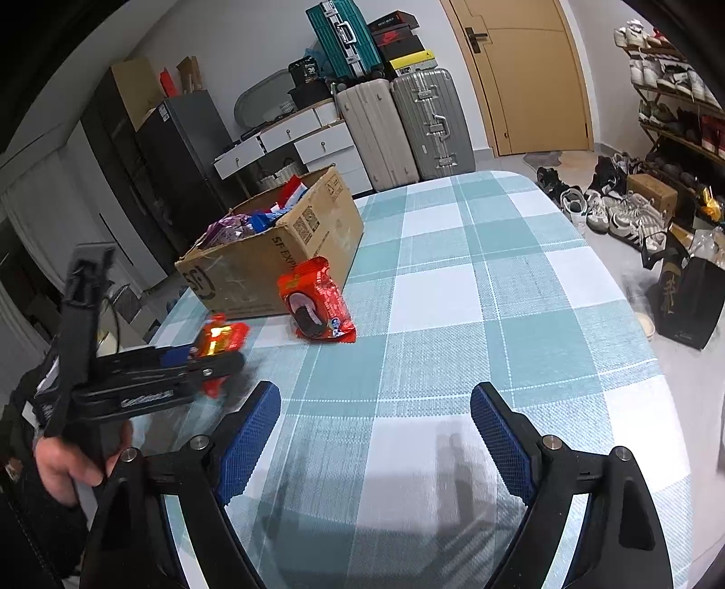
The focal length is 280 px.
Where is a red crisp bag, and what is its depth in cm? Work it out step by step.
Location: (311, 295)
Edge pixels: (298, 265), (330, 340)
Size in pixels = √((330 - 298)² + (340 - 265)²) = 82 px
Actual size ≈ 7.8 cm
Depth = focal length × actual size / size in pixels = 280 × 7.8 / 82 = 26.6 cm
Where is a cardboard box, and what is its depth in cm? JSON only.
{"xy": [235, 277], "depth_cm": 30.2}
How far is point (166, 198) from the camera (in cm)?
182.8
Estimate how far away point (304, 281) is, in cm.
24.5
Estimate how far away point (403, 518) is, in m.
0.14
